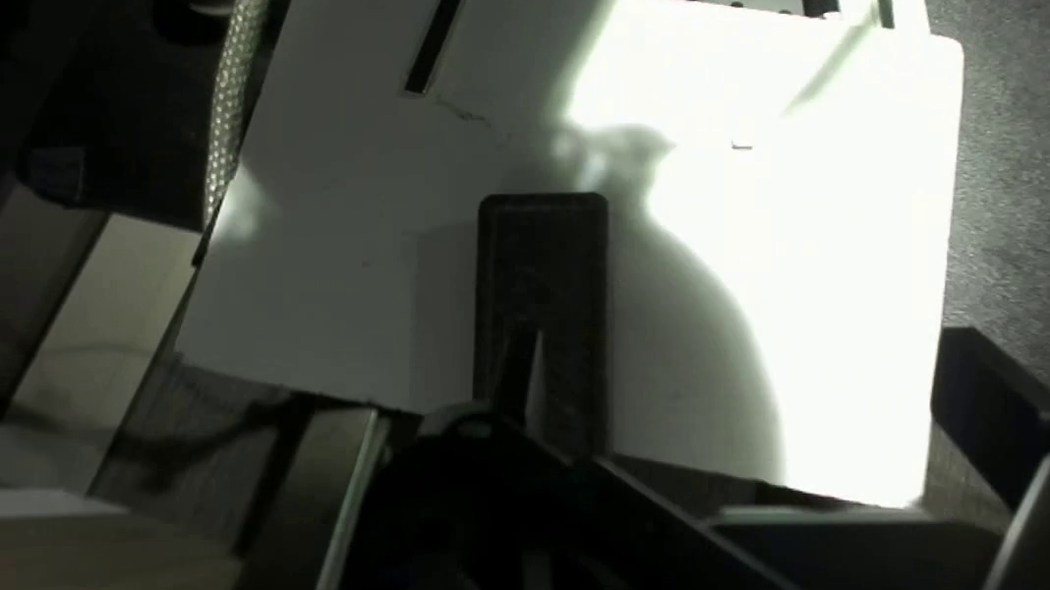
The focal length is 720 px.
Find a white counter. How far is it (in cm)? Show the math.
Position in the image: (299, 281)
Opposite edges: (245, 138), (944, 275)
Apparent size = √((944 - 245)² + (275 - 138)²) = 712 px
True size ≈ 30.0 cm
Distance = focal length × true size / apparent size = 720 × 30.0 / 712 = 30.3 cm
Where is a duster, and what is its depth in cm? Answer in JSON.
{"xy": [542, 290], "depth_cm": 25.2}
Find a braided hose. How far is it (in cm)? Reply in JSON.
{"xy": [243, 74], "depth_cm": 34.2}
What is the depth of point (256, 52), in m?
0.34
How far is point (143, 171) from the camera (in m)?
0.38
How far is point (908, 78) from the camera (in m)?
0.31
